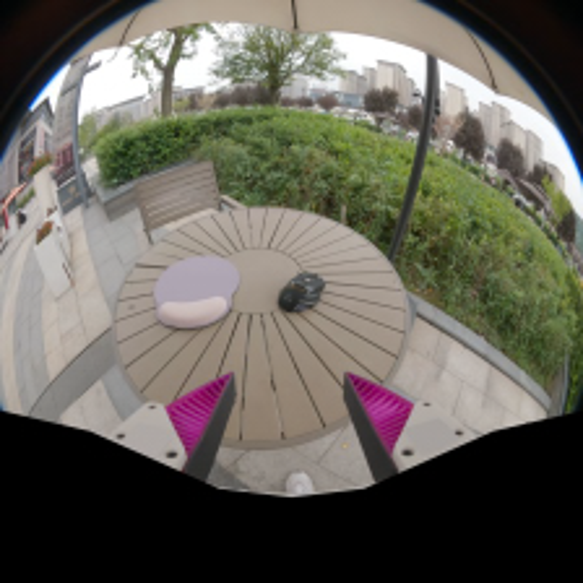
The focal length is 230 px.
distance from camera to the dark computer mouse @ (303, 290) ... 51.6 cm
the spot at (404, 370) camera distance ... 125.0 cm
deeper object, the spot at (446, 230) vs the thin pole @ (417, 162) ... The spot at (446, 230)
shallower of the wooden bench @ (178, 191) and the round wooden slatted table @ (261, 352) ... The round wooden slatted table
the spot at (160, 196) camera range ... 101.0 cm
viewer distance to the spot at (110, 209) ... 218.0 cm
